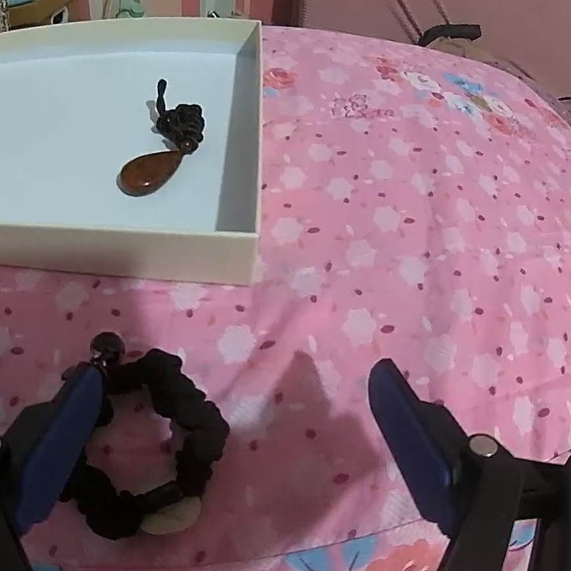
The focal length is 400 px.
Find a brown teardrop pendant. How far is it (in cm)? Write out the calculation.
Pixel: (146, 173)
Edge pixels: (118, 181), (178, 166)
Size in the image = √((178 − 118)² + (181 − 166)²) = 62 px
Actual size ≈ 3.2 cm
Distance = focal length × actual size / size in the image = 400 × 3.2 / 62 = 20.6 cm
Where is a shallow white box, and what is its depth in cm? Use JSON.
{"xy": [8, 136], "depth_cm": 23.8}
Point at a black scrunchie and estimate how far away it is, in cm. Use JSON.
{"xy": [113, 512], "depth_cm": 10.2}
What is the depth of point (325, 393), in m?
0.141
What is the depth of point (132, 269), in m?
0.167
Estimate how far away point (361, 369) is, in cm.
14.7
